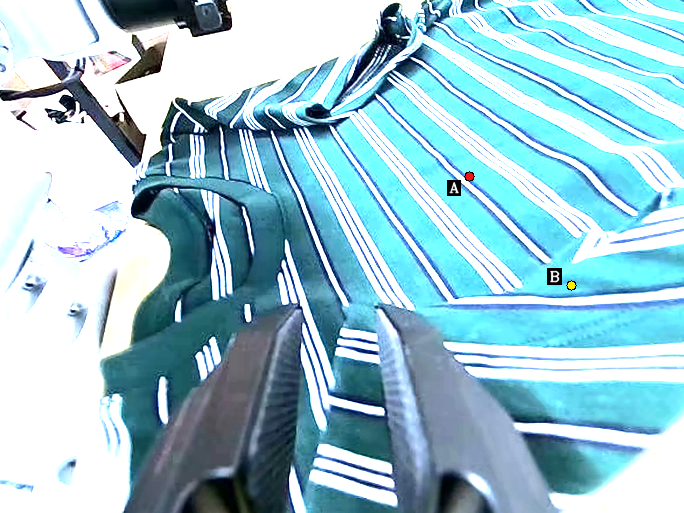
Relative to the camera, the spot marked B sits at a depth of 11 cm.
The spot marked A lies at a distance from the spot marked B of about 7 cm.
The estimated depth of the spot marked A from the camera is 17 cm.
